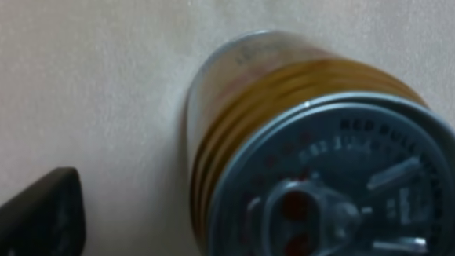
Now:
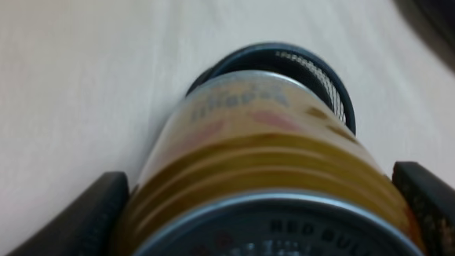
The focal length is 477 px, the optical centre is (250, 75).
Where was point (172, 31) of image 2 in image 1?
out of view
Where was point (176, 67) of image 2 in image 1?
out of view
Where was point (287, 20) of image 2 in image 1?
out of view
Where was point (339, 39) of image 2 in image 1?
out of view
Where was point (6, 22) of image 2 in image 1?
out of view
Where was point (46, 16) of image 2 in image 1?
out of view
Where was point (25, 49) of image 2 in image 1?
out of view
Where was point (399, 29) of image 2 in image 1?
out of view
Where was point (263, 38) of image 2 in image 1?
out of view
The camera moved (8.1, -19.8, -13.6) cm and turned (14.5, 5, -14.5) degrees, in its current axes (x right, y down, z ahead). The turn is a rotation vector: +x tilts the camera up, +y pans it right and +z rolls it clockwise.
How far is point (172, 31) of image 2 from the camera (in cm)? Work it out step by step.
Same point in image 1: out of view, so can't triangulate
Depth ≈ 32.6 cm
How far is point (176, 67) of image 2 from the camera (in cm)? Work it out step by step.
Same point in image 1: out of view, so can't triangulate
Depth ≈ 32.6 cm
